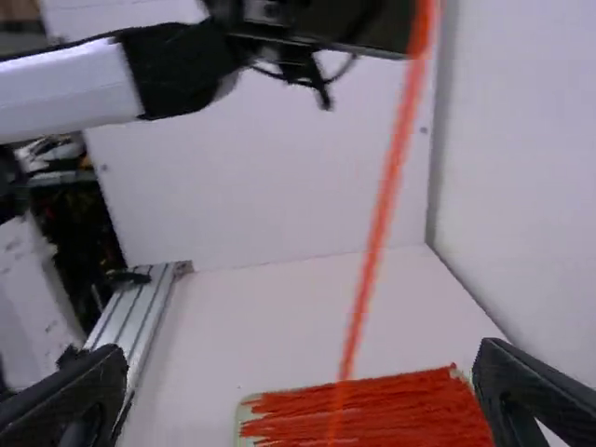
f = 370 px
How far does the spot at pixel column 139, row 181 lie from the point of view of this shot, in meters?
Around 0.823 meters

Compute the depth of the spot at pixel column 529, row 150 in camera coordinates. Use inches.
Around 23.1 inches

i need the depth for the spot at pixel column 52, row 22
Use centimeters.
Around 66.8 centimeters

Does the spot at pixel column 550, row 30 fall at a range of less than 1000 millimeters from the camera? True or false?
True

